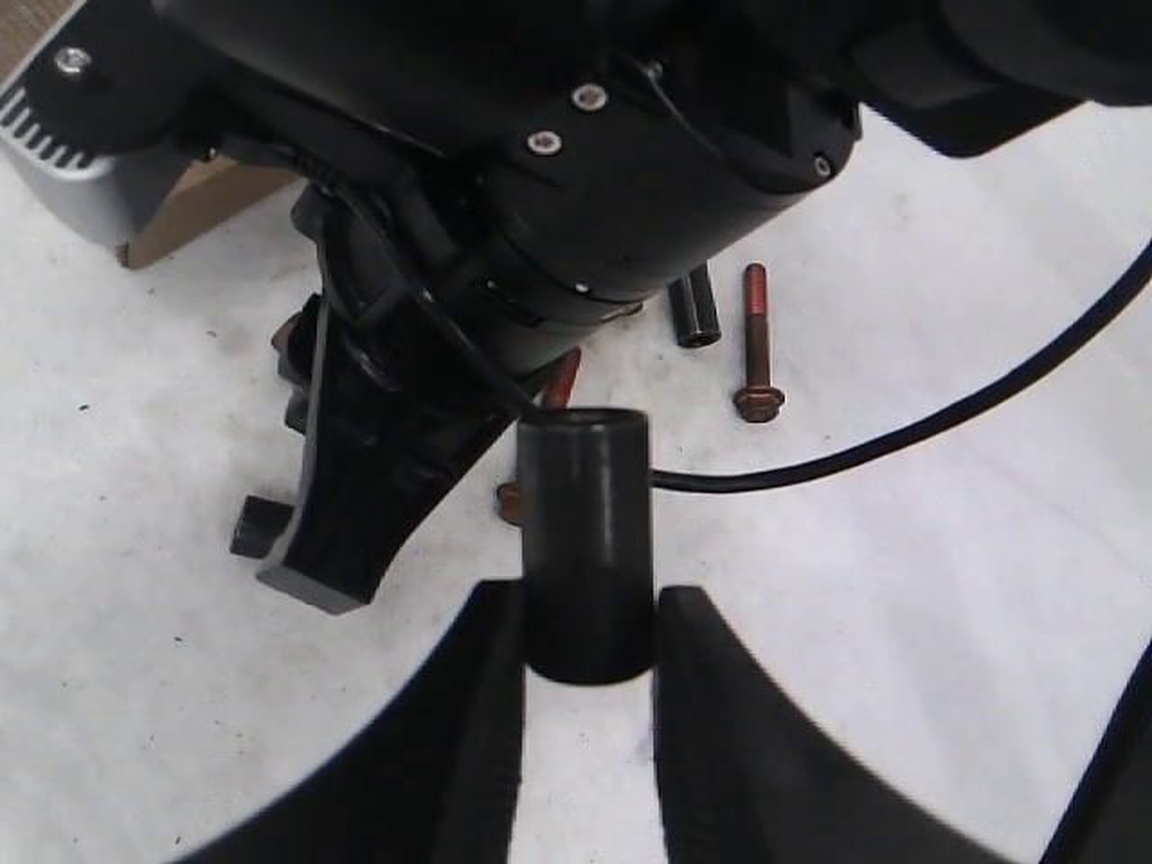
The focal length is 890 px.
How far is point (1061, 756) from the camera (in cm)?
37.0
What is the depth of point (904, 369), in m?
0.408
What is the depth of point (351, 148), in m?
0.162
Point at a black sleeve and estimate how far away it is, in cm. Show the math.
Position in the image: (587, 522)
Edge pixels: (581, 409), (592, 684)
Span in pixels = sqrt((592 - 581)^2 + (684 - 409)^2) = 275 px
Actual span: about 3.5 cm
Distance = focal length * actual span / span in pixels = 890 * 3.5 / 275 = 11.3 cm
